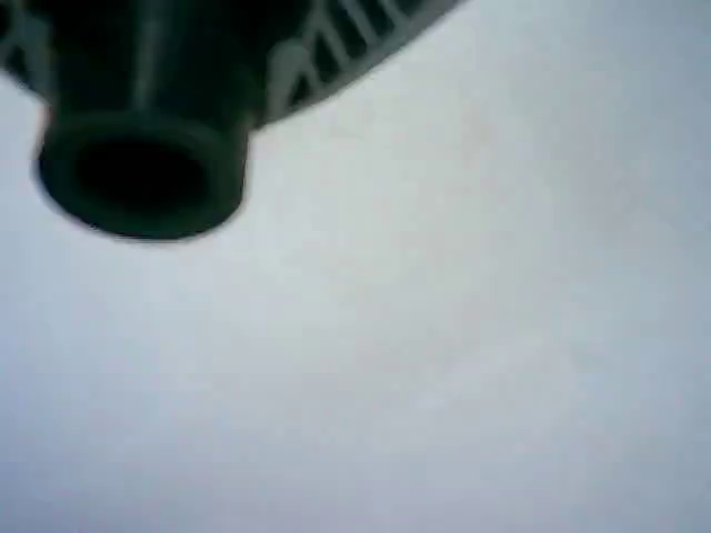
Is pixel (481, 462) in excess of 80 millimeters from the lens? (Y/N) Y.
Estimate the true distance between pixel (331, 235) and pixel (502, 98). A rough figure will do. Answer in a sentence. distance from pixel (331, 235) to pixel (502, 98) is roughly 62 millimeters
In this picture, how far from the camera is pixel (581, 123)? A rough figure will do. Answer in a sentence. The distance from the camera to pixel (581, 123) is 144 millimeters.
